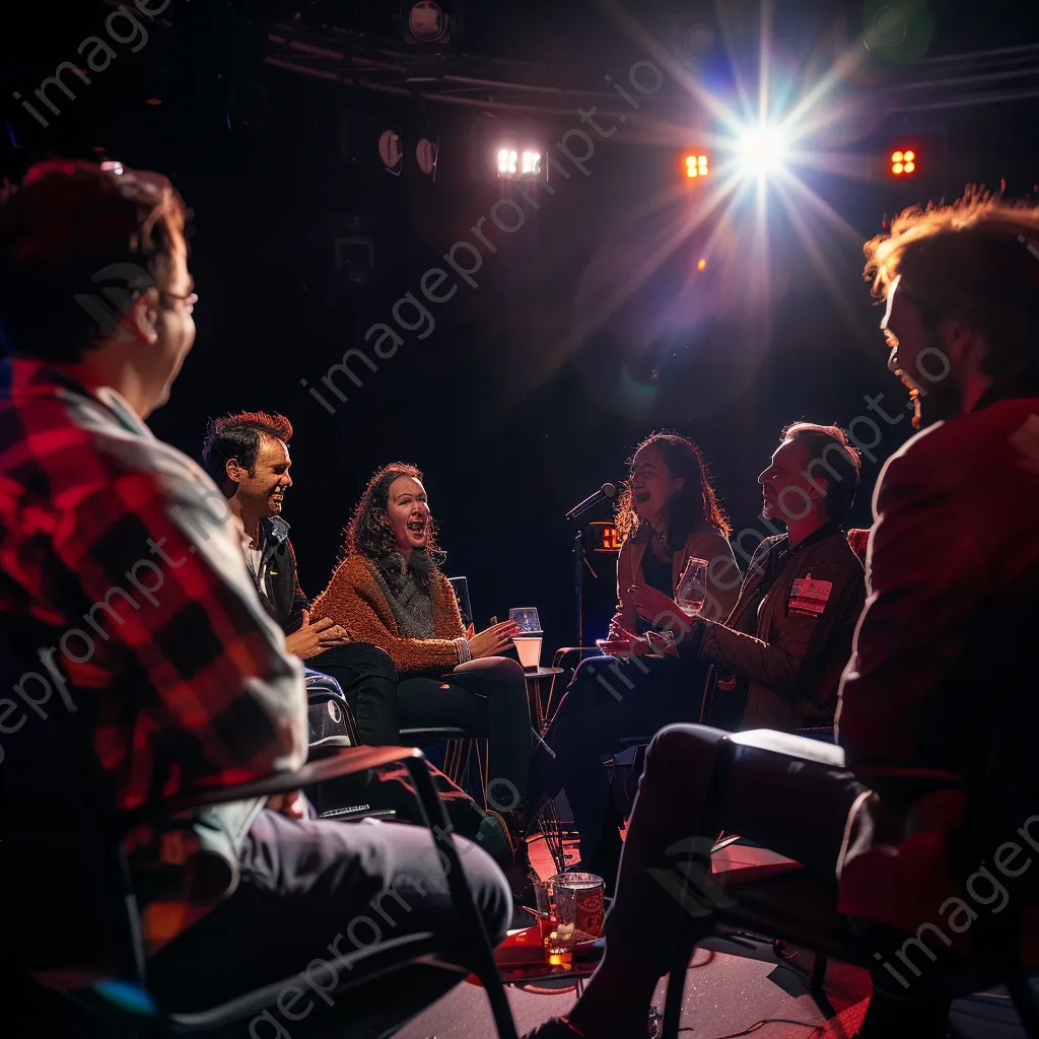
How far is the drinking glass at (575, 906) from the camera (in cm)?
241.6
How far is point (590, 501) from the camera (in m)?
4.352
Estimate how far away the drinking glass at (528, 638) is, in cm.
386.9
